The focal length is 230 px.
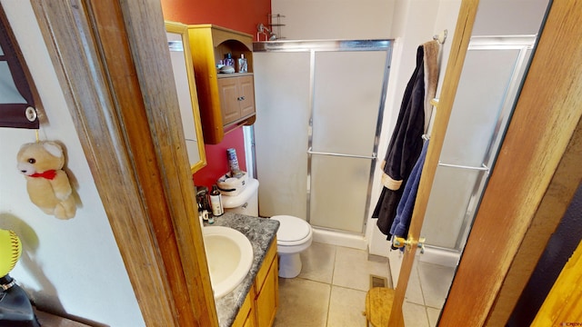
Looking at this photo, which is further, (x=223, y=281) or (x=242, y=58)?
(x=242, y=58)

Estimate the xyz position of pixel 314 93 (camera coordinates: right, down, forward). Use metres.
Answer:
(0.21, -0.63, 2.10)

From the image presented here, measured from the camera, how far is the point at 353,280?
2090 mm

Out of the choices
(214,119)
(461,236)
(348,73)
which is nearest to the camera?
(461,236)

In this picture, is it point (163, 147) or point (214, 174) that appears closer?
point (163, 147)

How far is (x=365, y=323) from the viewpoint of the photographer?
173 cm

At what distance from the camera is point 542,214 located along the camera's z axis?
36 centimetres

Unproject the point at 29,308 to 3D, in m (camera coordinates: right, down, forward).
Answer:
(-0.64, 0.35, 0.57)

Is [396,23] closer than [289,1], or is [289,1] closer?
[396,23]

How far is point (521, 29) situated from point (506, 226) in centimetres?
52

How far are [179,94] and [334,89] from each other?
1321mm

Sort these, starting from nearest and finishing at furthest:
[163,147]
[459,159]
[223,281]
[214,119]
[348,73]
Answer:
1. [163,147]
2. [459,159]
3. [223,281]
4. [214,119]
5. [348,73]

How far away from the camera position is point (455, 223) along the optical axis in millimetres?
791

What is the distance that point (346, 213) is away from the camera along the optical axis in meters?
2.43

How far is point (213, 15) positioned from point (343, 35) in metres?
1.69

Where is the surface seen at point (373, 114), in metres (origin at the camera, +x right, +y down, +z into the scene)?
(0.72, -0.42, 2.03)

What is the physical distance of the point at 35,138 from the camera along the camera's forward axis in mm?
422

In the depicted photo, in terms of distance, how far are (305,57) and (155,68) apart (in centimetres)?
184

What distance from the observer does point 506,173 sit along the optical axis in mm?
446

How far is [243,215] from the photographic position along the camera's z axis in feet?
5.08

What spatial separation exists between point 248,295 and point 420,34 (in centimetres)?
188

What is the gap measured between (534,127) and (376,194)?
1820mm

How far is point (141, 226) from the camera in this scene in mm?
418
